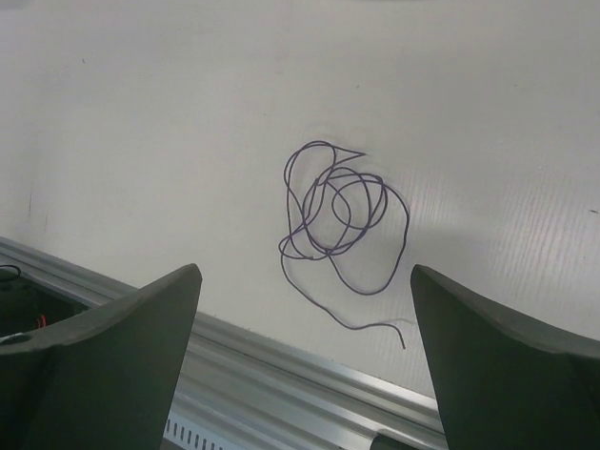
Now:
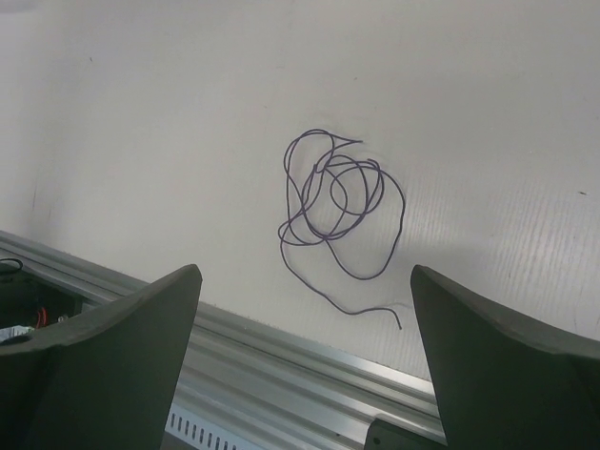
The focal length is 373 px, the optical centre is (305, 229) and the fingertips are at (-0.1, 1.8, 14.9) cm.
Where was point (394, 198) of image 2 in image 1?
[398, 212]
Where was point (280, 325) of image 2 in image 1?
[281, 338]
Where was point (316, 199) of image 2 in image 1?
[318, 213]
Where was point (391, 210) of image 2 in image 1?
[395, 224]
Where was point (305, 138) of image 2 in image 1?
[306, 150]
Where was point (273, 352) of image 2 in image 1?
[273, 362]
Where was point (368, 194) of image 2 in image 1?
[371, 209]
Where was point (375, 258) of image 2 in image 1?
[379, 273]
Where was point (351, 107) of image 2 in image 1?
[354, 117]
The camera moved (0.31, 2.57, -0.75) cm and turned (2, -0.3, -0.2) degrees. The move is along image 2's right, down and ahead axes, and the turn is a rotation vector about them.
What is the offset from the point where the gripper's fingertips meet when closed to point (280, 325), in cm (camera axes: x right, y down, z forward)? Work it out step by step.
Match in image 1: (281, 338)
Lens distortion: small
Without the rotation = (281, 338) rotated by (-2, 0.3, 0.2) degrees = (282, 352)
Parallax in y = 352 - 325 = 27 px
Pixels from centre = 352 - 229 = 123 px
Depth = (focal length * move down - pixels from centre * move ahead) / parallax = (373 * 2.57 - 123 * (-0.75)) / 27 = (958.61 - (-92.25)) / 27 = 1050.86 / 27 = 38.9 cm
Right of the camera = (x - centre x) * depth / focal length = (280 - 305) * 38.9 / 373 = -2.6 cm
Down from the camera = (y - centre y) * depth / focal length = (325 - 229) * 38.9 / 373 = 10.0 cm
Offset = (right, down, depth) - fingertips = (-2.6, 10.0, 38.9) - (-0.1, 1.8, 14.9) = (-2.5, 8.2, 24.0) cm
If I closed now, would that point be between the fingertips? no
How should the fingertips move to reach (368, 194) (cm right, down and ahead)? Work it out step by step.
Match in image 1: (371, 209)
Lens distortion: small
Without the rotation = (371, 209) rotated by (-2, 0.3, 0.2) degrees = (373, 222)
Parallax in y = 222 - 194 = 28 px
Pixels from centre = 222 - 229 = -7 px
Depth = (focal length * move down - pixels from centre * move ahead) / parallax = (373 * 2.57 - (-7) * (-0.75)) / 28 = (958.61 - 5.25) / 28 = 953.36 / 28 = 34.0 cm
Right of the camera = (x - centre x) * depth / focal length = (368 - 305) * 34.0 / 373 = 5.7 cm
Down from the camera = (y - centre y) * depth / focal length = (194 - 229) * 34.0 / 373 = -3.2 cm
Offset = (right, down, depth) - fingertips = (5.7, -3.2, 34.0) - (-0.1, 1.8, 14.9) = (5.8, -5.0, 19.1) cm
If I closed now, would that point be between the fingertips? no
